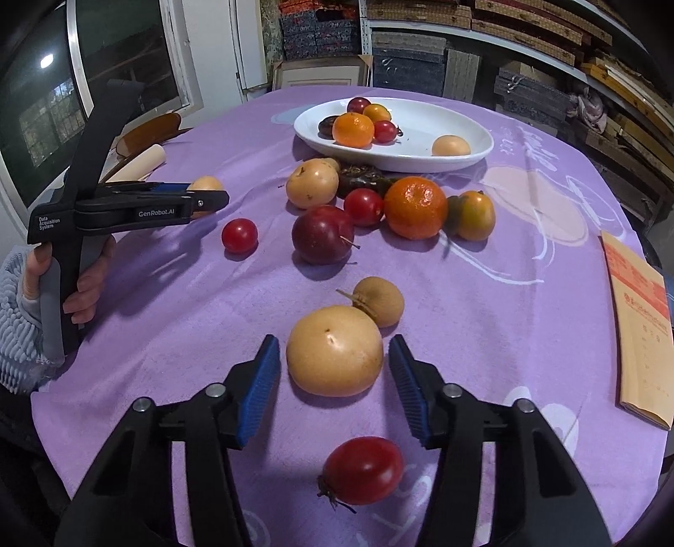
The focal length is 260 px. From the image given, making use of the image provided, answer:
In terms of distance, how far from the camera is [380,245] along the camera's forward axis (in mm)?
185

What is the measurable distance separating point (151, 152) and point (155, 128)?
0.741m

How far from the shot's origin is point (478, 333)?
13.5cm

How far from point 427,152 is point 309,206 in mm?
170

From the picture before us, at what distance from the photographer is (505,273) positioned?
16.1 cm

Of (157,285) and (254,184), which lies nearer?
(157,285)

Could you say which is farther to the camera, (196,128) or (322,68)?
(322,68)

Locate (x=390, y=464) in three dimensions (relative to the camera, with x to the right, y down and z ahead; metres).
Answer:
(0.022, 0.073, 0.079)

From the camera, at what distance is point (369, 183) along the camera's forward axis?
0.206 meters

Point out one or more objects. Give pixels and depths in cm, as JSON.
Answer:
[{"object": "white dish", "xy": [464, 156], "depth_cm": 20.3}, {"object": "yellow fruit", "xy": [335, 351], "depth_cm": 10.2}]

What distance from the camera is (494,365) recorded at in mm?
121

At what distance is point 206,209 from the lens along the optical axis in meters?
0.196

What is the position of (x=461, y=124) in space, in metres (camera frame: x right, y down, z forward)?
(0.189, -0.225, 0.299)

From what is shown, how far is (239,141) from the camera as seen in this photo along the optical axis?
364 millimetres

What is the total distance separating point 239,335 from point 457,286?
0.142 metres

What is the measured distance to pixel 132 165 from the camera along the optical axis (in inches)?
12.00

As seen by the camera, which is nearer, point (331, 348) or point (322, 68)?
point (331, 348)

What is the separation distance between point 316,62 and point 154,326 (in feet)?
5.228
